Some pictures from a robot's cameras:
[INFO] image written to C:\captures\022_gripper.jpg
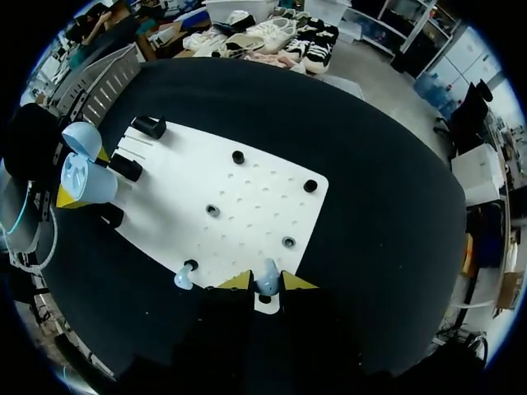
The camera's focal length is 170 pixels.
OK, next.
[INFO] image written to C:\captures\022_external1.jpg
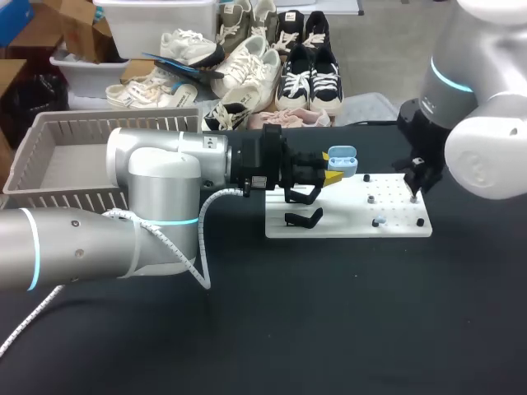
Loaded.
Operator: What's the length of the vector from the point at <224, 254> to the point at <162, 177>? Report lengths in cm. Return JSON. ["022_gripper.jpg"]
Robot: {"answer_cm": 11}
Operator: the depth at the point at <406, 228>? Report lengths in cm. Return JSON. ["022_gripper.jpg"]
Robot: {"answer_cm": 18}
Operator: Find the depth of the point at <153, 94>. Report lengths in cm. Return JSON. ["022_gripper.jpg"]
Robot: {"answer_cm": 21}
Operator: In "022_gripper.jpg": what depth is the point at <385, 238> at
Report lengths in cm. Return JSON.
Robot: {"answer_cm": 18}
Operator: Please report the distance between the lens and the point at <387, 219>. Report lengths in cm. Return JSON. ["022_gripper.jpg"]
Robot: {"answer_cm": 18}
